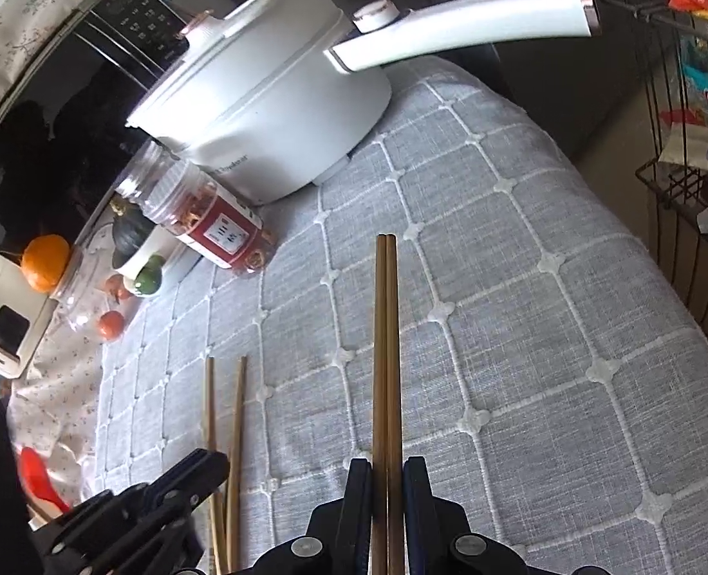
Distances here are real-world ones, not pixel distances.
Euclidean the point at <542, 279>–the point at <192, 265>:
38.6 cm
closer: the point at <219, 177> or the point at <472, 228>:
the point at <472, 228>
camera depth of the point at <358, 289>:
27.9 cm
